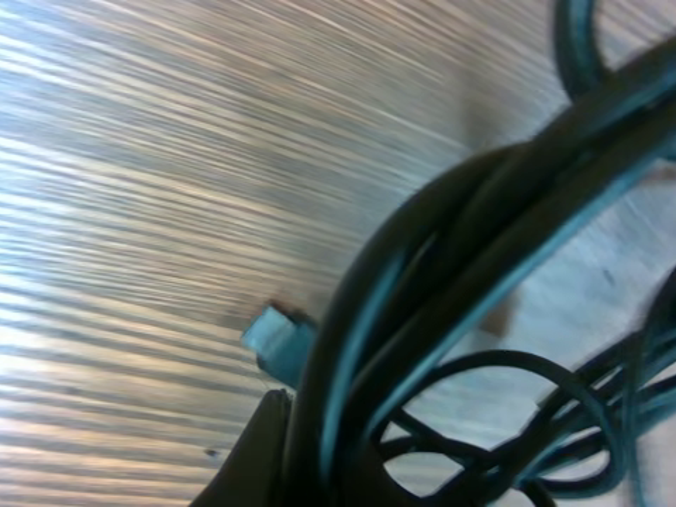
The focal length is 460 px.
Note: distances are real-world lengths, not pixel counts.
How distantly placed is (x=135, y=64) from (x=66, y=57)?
0.048 ft

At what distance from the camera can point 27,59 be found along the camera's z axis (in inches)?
3.73

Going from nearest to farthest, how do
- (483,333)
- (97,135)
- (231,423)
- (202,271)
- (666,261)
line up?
1. (97,135)
2. (202,271)
3. (231,423)
4. (483,333)
5. (666,261)

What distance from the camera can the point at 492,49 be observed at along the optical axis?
0.132 m

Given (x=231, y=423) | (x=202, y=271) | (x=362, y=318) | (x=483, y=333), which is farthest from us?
(x=483, y=333)

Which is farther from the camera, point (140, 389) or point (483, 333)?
point (483, 333)

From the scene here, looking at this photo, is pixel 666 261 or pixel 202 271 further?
pixel 666 261

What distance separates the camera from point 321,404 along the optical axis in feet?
0.229

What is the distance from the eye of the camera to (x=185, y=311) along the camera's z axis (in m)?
0.129

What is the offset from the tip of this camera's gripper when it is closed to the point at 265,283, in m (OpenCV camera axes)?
(-0.014, -0.025, 0.040)

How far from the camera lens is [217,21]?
10.5 cm

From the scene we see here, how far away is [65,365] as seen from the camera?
0.405 feet

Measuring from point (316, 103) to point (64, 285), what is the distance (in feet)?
0.268

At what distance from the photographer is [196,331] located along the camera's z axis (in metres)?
0.133

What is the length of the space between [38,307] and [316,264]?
0.252 ft

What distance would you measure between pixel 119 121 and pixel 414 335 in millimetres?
85

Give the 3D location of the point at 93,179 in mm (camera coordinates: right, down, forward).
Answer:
(-60, -18, 108)

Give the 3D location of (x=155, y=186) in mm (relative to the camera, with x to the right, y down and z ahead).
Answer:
(-47, -17, 114)

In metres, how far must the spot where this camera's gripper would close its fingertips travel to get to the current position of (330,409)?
0.028

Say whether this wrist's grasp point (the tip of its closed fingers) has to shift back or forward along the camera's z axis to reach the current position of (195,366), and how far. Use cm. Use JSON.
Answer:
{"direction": "forward", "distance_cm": 4.3}

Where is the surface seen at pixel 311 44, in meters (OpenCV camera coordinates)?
(-0.007, -0.053, 0.115)

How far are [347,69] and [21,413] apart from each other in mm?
132

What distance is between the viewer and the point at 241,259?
130 mm

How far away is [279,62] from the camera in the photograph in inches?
4.47

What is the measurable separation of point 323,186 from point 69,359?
0.087m

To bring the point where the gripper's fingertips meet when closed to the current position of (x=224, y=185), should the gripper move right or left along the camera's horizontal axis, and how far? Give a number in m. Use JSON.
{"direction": "left", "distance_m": 0.023}

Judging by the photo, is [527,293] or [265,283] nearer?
[265,283]
